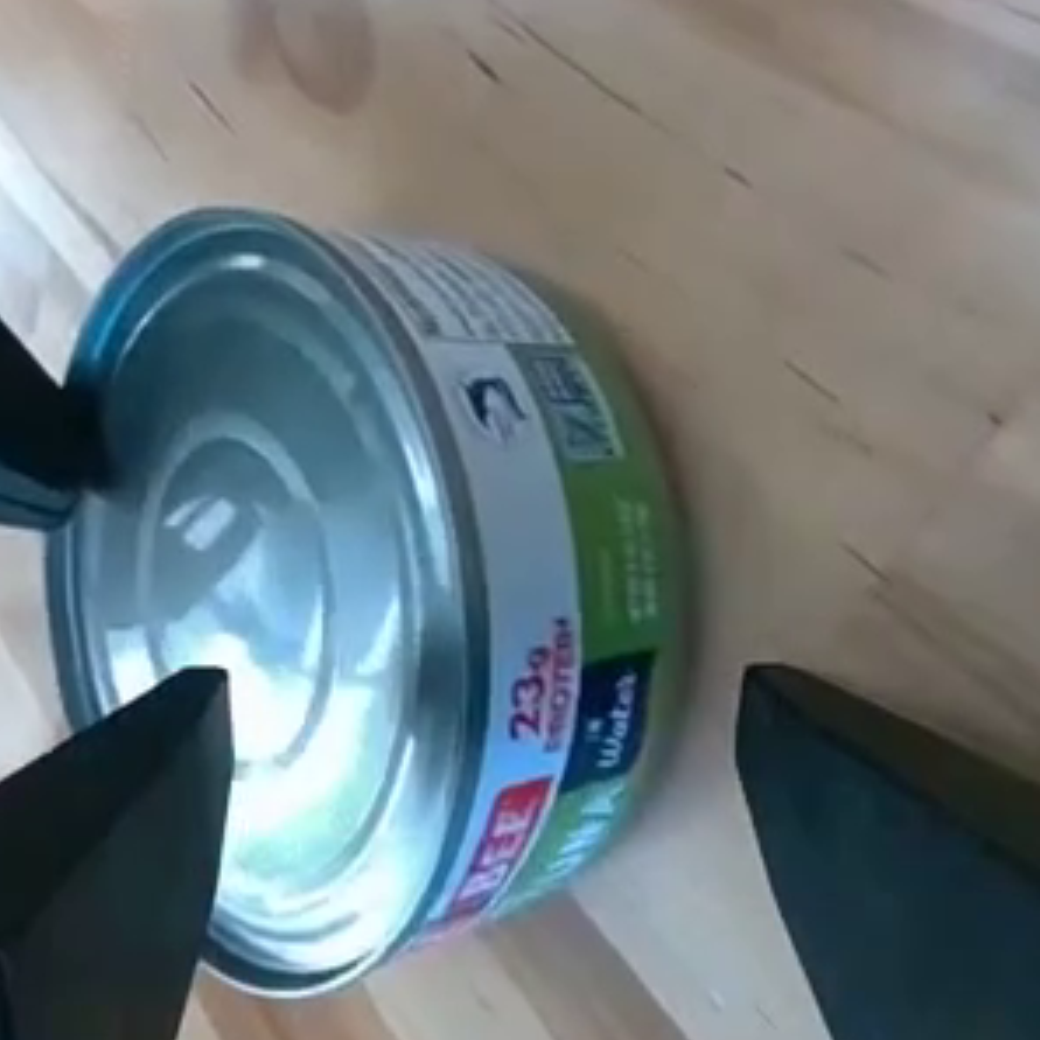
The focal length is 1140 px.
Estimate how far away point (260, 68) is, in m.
0.17
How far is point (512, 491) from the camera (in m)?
0.10
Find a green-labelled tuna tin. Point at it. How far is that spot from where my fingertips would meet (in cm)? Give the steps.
Where the fingertips would meet: at (502, 723), depth ≈ 11.0 cm
Green-labelled tuna tin: at (369, 534), depth ≈ 10.6 cm
Ahead = object depth - fingertip depth = 10.6 - 11.0 = -0.4 cm
Right of the fingertips ≈ -1.3 cm
Down from the fingertips ≈ -1.8 cm
Straight-line distance = √(ahead² + right² + down²) = √((-0.4)² + (-1.3)² + (-1.8)²) = 2.3 cm
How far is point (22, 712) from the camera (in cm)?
25.1
